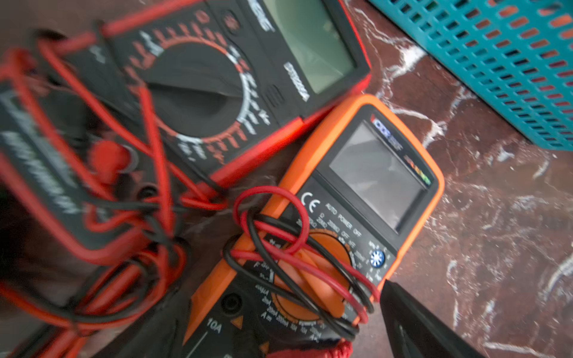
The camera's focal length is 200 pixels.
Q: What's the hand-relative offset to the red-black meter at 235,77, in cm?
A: 2.6 cm to the left, then 8.5 cm up, then 5.1 cm forward
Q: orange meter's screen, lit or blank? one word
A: Blank
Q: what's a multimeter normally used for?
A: It's used to measure electrical values like voltage, current and resistance.
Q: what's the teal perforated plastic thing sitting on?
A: brown marbled surface
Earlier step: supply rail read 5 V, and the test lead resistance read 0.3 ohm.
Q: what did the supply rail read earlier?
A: The supply rail read 5 V.
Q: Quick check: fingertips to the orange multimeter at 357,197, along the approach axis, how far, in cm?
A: approx. 3.0 cm
